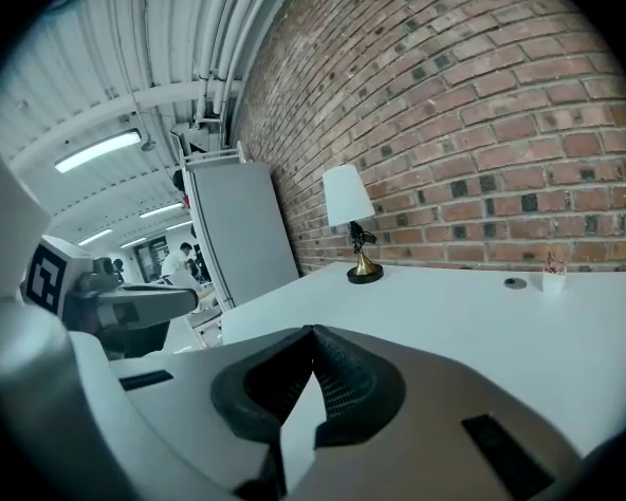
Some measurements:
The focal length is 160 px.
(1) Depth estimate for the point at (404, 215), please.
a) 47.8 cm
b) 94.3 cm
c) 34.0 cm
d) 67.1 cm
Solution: a
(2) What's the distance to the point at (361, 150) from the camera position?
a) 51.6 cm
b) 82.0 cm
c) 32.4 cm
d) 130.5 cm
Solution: a
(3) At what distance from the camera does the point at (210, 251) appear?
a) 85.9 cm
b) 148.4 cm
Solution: a
